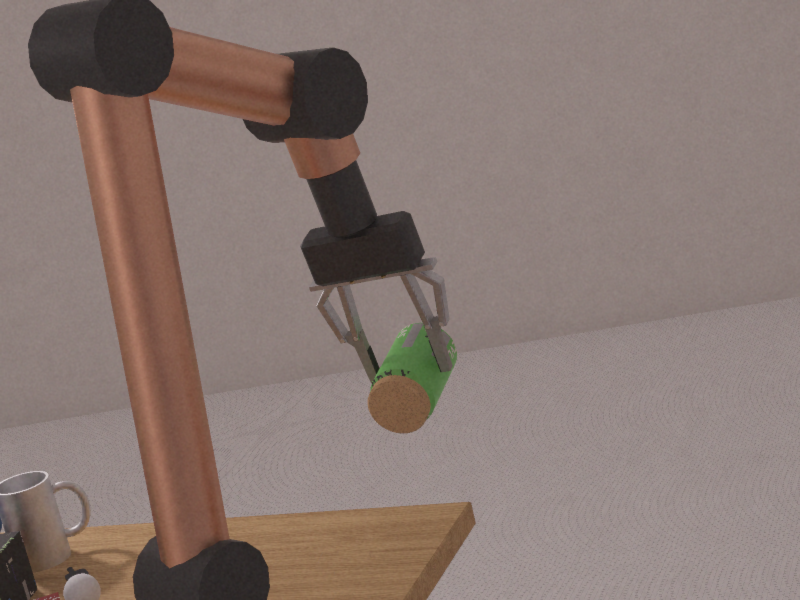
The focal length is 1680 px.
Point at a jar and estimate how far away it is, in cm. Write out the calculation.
Location: (409, 381)
Endpoints: (387, 428), (429, 344)
Size in the image = √((429 - 387)² + (428 - 344)²) = 94 px
Real size ≈ 9.5 cm
Distance from the camera = focal length × real size / size in the image = 1680 × 9.5 / 94 = 169.8 cm
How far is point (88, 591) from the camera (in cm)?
182.0
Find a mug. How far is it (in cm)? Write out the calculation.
Location: (40, 517)
Endpoints: (32, 471), (62, 561)
Size in the image = √((62 - 32)² + (561 - 471)²) = 95 px
Real size ≈ 11.4 cm
Distance from the camera = focal length × real size / size in the image = 1680 × 11.4 / 95 = 201.6 cm
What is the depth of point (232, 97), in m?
1.470
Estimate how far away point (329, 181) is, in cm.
157.0
